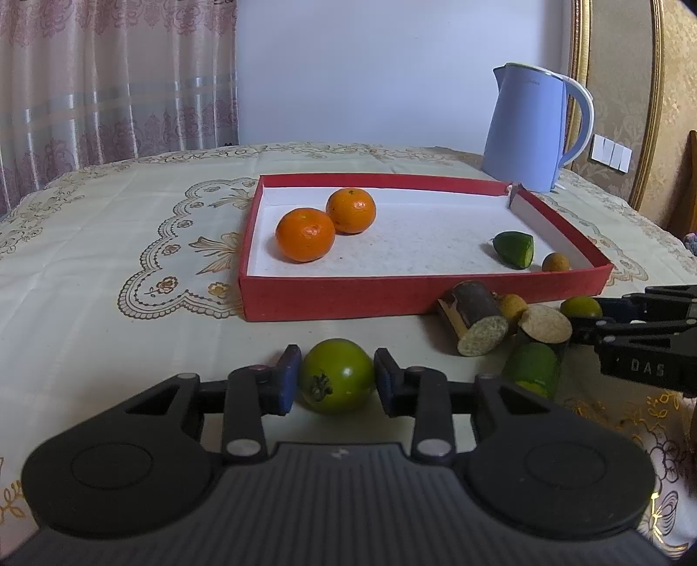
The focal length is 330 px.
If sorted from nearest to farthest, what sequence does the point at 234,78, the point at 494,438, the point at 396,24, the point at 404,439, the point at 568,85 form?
the point at 494,438 → the point at 404,439 → the point at 568,85 → the point at 396,24 → the point at 234,78

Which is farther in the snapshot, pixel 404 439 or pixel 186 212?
pixel 186 212

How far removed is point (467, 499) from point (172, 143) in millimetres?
1224

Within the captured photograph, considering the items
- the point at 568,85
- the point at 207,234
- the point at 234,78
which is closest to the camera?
the point at 207,234

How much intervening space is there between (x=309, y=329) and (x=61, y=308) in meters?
0.197

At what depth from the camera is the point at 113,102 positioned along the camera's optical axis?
0.661 meters

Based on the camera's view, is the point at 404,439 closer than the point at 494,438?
No

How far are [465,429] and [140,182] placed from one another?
0.499 meters

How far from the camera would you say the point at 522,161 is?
1.589 feet

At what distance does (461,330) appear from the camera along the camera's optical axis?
0.173m

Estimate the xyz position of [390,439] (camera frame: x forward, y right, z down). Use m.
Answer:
(0.133, 0.023, 0.074)

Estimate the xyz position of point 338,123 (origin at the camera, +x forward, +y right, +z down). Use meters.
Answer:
(1.123, -0.007, -0.569)

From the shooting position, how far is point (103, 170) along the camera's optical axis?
18.50 inches

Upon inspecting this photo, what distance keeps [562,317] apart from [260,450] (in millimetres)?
184

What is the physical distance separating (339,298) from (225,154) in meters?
0.466

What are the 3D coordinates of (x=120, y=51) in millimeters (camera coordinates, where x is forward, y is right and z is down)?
(582, -614, -629)

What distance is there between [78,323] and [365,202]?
9.86 inches

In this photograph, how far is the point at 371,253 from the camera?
0.869 ft

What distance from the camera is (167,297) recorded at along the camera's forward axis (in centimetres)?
20.5

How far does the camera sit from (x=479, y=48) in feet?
2.721

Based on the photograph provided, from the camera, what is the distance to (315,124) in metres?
1.144

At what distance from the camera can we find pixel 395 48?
0.913 metres

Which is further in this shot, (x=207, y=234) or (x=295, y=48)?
(x=295, y=48)
